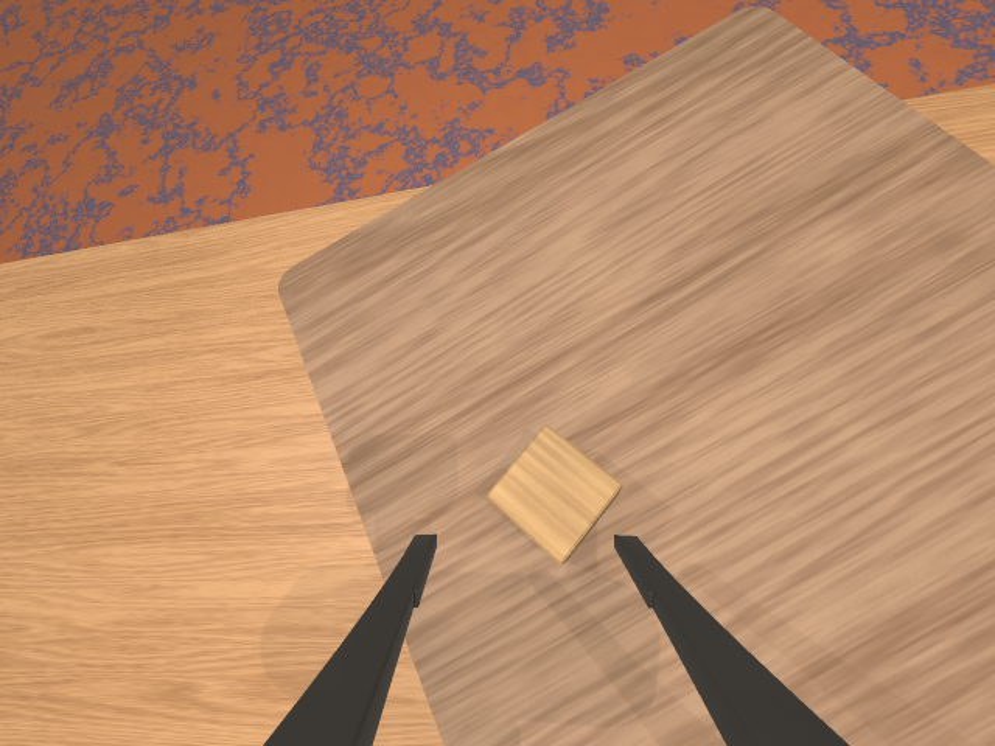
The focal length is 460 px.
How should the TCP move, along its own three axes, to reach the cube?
Right by 1.2 centimeters, then up by 1.2 centimeters, then forward by 1.7 centimeters.

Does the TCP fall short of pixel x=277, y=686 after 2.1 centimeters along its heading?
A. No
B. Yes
B

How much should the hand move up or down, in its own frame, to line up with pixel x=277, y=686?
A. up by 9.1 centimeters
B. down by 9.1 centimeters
B

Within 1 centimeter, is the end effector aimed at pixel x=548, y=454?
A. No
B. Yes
A

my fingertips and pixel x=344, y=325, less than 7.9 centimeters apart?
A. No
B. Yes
A

